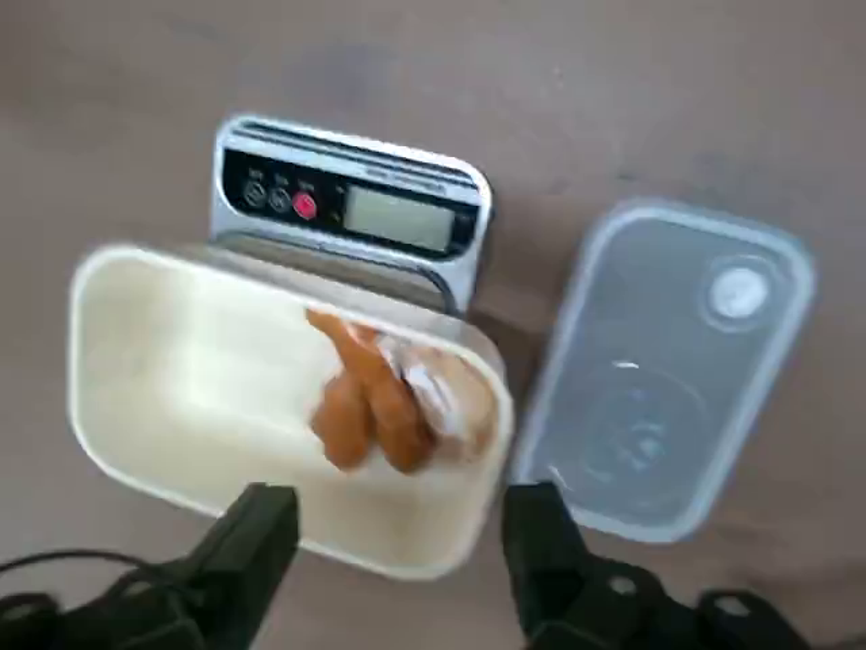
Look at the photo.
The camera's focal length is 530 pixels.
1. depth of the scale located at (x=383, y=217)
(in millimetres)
about 268mm
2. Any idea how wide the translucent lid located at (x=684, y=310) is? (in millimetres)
about 118mm
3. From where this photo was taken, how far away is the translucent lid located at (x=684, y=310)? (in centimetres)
about 27.3cm
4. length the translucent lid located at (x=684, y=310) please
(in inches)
about 7.6in
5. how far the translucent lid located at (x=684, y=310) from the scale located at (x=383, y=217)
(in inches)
about 6.4in
